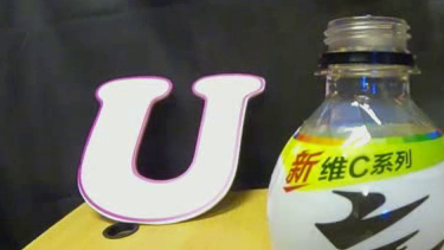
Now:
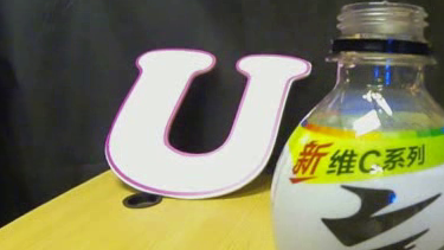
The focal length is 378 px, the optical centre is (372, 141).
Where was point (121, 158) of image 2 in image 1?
[94, 190]
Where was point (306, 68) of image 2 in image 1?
[260, 84]
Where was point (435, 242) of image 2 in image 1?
moved
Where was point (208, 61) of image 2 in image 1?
[165, 86]
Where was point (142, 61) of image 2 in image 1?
[101, 92]
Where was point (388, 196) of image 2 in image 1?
moved
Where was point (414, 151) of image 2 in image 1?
moved
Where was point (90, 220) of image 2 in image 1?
out of view
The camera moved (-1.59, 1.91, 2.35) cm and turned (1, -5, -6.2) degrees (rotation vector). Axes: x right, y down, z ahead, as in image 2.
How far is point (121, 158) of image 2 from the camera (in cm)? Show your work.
In image 1: (94, 190)
Lens distortion: too large to triangulate
Depth by eye ≈ 45.3 cm
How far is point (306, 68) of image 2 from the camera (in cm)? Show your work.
In image 1: (260, 84)
Lens distortion: too large to triangulate
Depth by eye ≈ 56.7 cm
